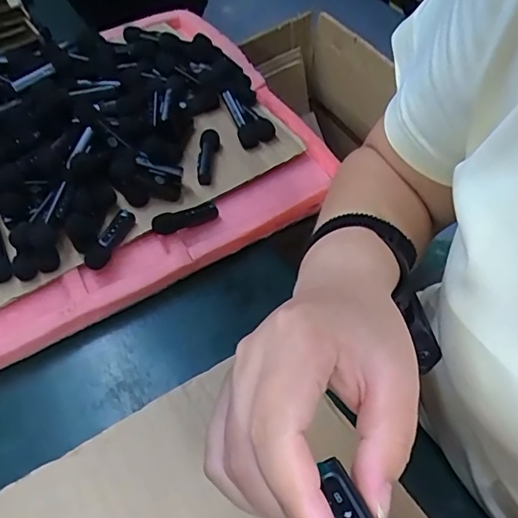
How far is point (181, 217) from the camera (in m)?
0.457
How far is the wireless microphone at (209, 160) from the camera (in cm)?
49.5
